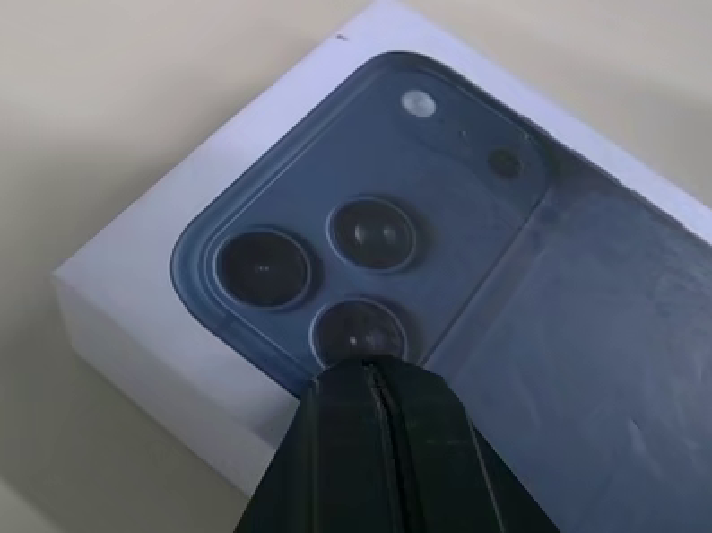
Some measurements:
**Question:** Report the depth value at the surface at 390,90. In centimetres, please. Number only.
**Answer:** 13.2

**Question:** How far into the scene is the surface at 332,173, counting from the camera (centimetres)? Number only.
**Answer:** 11.8

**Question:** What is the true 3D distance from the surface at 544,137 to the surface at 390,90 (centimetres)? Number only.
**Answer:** 3.0

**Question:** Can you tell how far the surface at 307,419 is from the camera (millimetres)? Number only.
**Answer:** 76

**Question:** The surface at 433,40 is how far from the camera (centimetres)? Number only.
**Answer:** 14.1

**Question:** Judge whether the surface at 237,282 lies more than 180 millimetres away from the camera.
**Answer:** no

